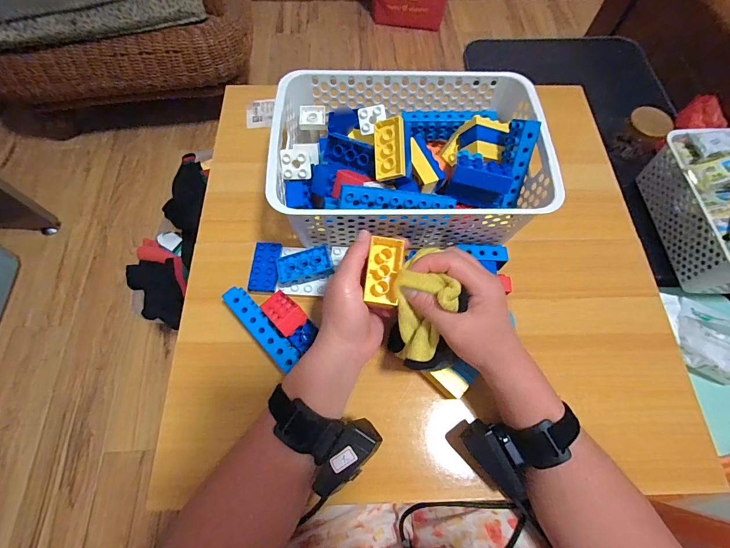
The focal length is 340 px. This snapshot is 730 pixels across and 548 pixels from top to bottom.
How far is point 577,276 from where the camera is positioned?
45.8 centimetres

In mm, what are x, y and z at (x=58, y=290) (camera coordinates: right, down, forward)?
(-825, 45, 928)

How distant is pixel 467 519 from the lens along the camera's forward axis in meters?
0.364

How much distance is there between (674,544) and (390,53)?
1.591m

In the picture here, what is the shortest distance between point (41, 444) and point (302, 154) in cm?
94.0

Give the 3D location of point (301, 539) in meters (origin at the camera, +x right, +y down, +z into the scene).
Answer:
(-0.065, 0.271, 0.353)

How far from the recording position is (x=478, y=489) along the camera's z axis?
354 millimetres

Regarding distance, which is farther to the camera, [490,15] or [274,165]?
[490,15]

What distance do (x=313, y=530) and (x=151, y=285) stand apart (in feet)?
1.764

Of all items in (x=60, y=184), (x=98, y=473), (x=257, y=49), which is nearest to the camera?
(x=98, y=473)

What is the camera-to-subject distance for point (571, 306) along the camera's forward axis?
42.7cm

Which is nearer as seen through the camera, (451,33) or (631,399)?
(631,399)

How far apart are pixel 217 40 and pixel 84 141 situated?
0.602m

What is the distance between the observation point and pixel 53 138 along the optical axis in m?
1.128

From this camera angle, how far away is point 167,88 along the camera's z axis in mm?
979

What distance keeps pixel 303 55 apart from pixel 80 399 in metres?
1.361

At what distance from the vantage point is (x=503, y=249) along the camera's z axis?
424 mm

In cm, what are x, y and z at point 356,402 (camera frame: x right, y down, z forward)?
(-0.9, 14.1, 37.9)

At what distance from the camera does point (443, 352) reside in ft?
1.109

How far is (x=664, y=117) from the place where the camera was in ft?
2.206

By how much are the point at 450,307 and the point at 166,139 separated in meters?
1.236

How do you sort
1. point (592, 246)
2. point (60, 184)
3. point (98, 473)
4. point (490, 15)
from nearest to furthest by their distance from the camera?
point (592, 246) < point (98, 473) < point (60, 184) < point (490, 15)

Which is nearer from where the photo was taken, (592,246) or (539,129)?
(539,129)
